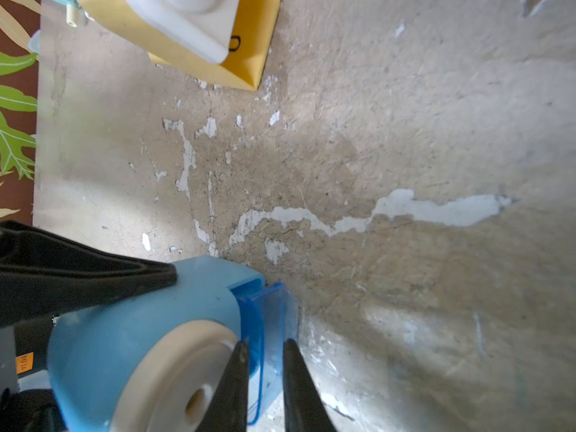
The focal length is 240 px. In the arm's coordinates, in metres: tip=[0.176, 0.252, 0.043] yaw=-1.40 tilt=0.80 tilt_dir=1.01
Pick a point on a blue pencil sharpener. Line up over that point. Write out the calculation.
Blue pencil sharpener: at (143, 328)
Where the gripper would land: (308, 323)
Gap right in the image ≈ -0.027 m
Gap up in the image ≈ 0.013 m (measured parallel to the ground, though from here the point appears below the landing spot)
Image right, in the arm's axes = (cos(yaw), sin(yaw)) = (cos(-1.40), sin(-1.40)) = (0.170, -0.985)
Image up, in the arm's axes = (-sin(yaw), cos(yaw)) = (0.985, 0.170)
Move = gap right × image right + gap up × image up = -0.027 × (0.170, -0.985) + 0.013 × (0.985, 0.170) = (0.008, 0.029) m
New position = tip + move = (0.176, 0.252) + (0.008, 0.029) = (0.184, 0.281) m
Distance to move = √(0.008² + 0.029²) = 0.030 m
Lined up before the move (within 0.02 m)? 0.030 ≥ 0.02, so no
